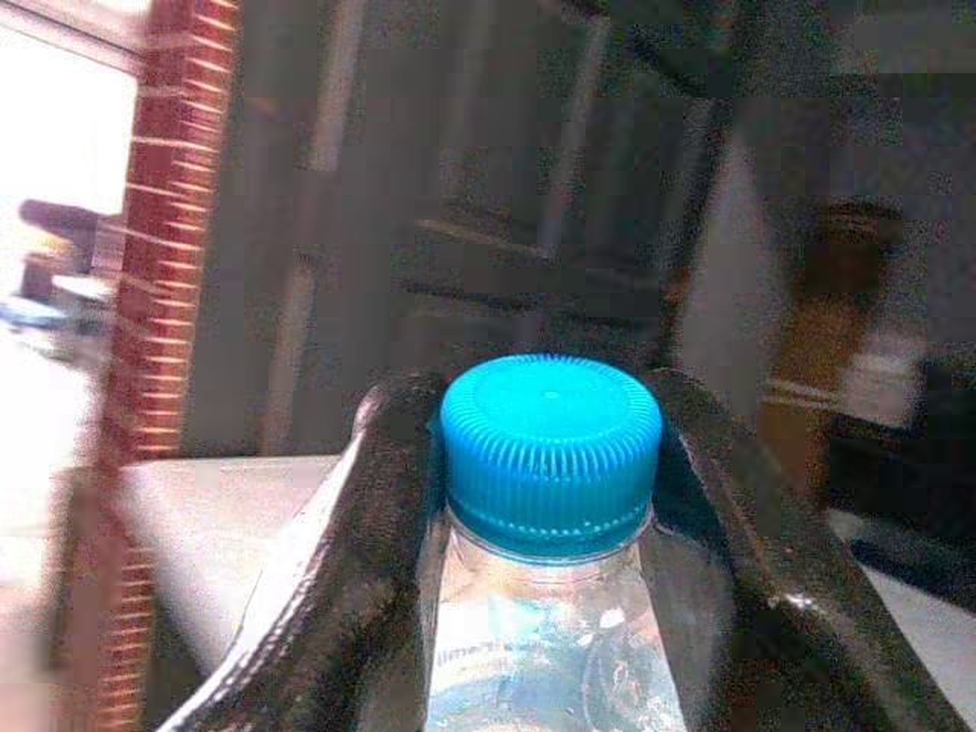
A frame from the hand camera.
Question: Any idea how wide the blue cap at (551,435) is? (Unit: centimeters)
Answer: 2.6

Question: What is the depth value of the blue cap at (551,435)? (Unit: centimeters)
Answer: 7.4

